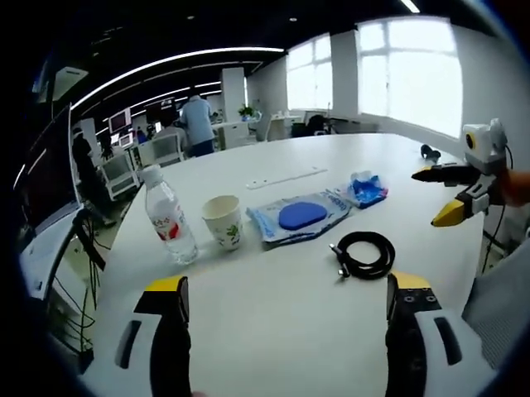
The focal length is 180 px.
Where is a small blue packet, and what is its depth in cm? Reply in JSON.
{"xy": [365, 188], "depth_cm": 44.1}
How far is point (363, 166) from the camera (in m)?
0.64
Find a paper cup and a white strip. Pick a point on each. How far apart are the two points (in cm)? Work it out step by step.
Paper cup: at (224, 222), depth ≈ 26.2 cm
White strip: at (286, 178), depth ≈ 56.4 cm
Offset across the image ≈ 15.2 cm
Depth offset = 56.4 - 26.2 = 30.2 cm
Total distance = √(offset across the image² + depth offset²) = √(15.2² + 30.2²) = 33.8 cm
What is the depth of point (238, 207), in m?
0.28
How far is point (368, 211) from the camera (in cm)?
38.4
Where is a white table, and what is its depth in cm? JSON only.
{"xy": [273, 322], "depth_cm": 18.6}
